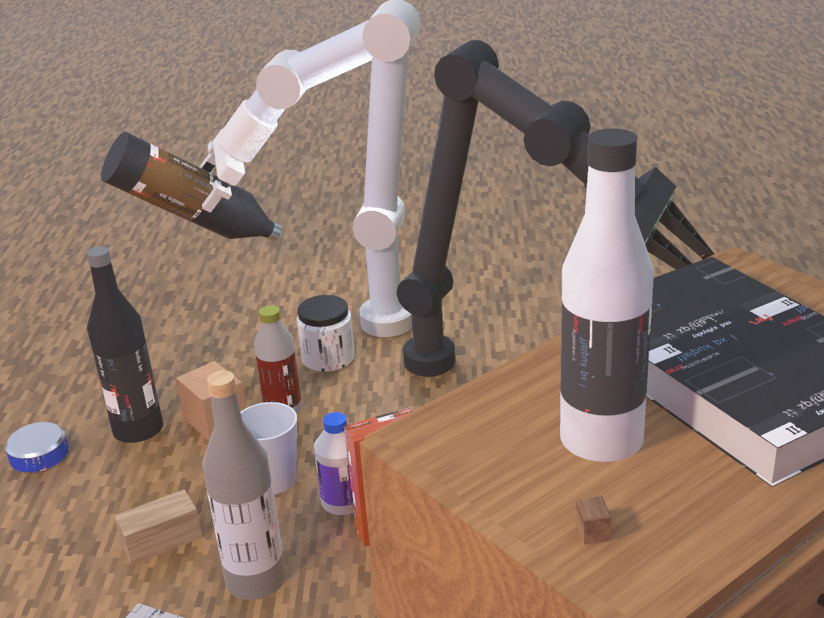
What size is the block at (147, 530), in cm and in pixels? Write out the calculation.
Real size ≈ 10.0 cm
Edges: (121, 541), (196, 511)
Size in the image = √((196 - 121)² + (541 - 511)²) = 81 px
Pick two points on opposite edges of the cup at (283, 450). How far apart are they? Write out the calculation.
Real size ≈ 11.5 cm
Edges: (263, 402), (295, 478)
Size in the image = √((295 - 263)² + (478 - 402)²) = 82 px
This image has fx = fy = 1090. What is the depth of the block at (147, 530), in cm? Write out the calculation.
Distance = focal length × real size / size in the image = 1090 × 10.0 / 81 = 134.6 cm
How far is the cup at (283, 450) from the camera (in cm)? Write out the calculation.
Distance = focal length × real size / size in the image = 1090 × 11.5 / 82 = 152.9 cm
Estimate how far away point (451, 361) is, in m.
1.740
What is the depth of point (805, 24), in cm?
322.3
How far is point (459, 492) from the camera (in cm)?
75.1
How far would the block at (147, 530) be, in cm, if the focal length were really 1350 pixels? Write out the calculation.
Distance = focal length × real size / size in the image = 1350 × 10.0 / 81 = 166.7 cm
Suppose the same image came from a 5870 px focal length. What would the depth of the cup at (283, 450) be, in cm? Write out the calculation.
Distance = focal length × real size / size in the image = 5870 × 11.5 / 82 = 823.2 cm
